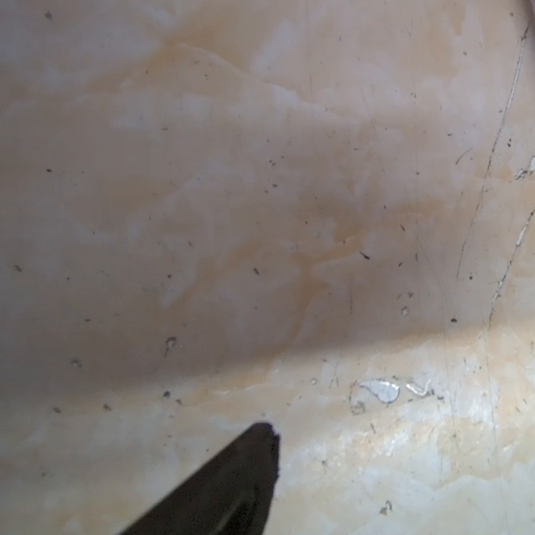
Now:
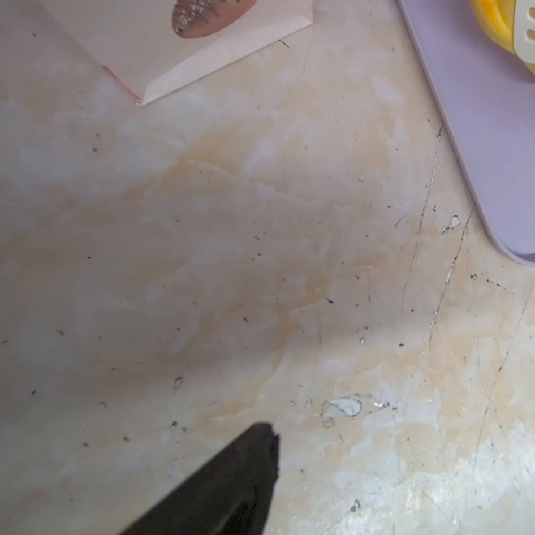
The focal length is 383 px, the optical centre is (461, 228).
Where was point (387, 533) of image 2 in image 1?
out of view
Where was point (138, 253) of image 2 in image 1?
[114, 169]
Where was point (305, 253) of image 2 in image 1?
[335, 189]
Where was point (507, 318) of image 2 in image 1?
out of view
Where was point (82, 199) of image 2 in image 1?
[34, 87]
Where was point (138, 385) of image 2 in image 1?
[120, 343]
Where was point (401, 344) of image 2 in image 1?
[453, 319]
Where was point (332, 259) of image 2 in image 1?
[370, 201]
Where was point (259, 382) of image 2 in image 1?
[272, 352]
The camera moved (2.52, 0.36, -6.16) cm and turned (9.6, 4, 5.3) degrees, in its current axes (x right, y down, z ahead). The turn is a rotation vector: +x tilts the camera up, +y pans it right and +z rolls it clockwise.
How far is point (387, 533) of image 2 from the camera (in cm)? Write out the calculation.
Match in image 1: out of view, so can't triangulate
Estimated depth ≈ 20.5 cm
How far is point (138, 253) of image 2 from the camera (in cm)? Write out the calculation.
Match in image 1: (114, 169)
Lens distortion: small
With the camera's turn undone = (114, 169) rotated by (-9.6, -4, -5.3) degrees = (63, 267)
Parallax in x = 63 − 138 = -75 px
Pixels from centre = 63 − 461 = -398 px
Depth = (focal length × move right − pixels from centre × move ahead) ÷ parallax = (383 × 2.52 − (-398) × (-6.16)) ÷ (-75) = (965.16 − 2451.68) ÷ (-75) = -1486.52 ÷ (-75) = 19.8 cm
